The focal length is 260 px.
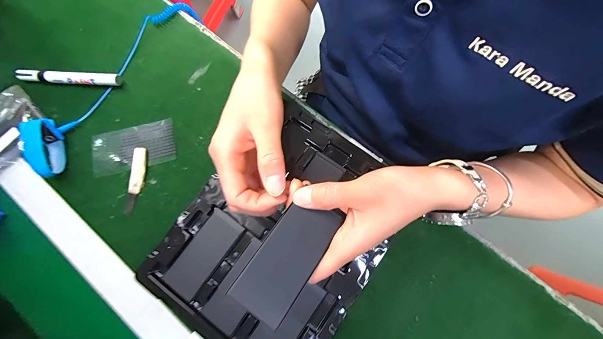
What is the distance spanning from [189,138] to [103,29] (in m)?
0.245

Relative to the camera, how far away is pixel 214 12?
1110 mm

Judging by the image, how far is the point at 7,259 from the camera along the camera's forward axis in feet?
1.130

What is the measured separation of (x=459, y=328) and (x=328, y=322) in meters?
0.144

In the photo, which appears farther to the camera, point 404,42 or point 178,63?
point 178,63

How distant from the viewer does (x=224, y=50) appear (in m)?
0.374

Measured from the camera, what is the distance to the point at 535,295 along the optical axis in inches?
11.48

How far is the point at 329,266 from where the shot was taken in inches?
7.62

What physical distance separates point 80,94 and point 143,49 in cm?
10.6

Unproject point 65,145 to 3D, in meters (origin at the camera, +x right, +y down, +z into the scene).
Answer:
(-0.312, -0.031, 0.339)

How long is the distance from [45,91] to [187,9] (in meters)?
0.233

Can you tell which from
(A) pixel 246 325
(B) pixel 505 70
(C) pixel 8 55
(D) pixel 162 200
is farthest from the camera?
(C) pixel 8 55

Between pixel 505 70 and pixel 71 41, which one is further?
pixel 71 41

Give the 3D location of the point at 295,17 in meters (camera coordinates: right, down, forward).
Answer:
(-0.008, -0.207, 0.349)

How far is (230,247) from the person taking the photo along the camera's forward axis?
0.988ft

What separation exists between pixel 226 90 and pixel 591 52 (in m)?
0.350

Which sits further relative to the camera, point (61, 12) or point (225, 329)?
point (61, 12)

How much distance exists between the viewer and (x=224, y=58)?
371 mm

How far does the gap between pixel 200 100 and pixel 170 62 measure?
0.080m

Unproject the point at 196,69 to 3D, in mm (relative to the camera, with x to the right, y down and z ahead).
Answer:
(-150, -143, 367)

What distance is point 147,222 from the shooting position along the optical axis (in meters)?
0.319

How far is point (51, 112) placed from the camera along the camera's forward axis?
35.6 centimetres

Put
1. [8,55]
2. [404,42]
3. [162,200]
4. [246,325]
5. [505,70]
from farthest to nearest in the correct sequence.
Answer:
[8,55]
[162,200]
[246,325]
[404,42]
[505,70]
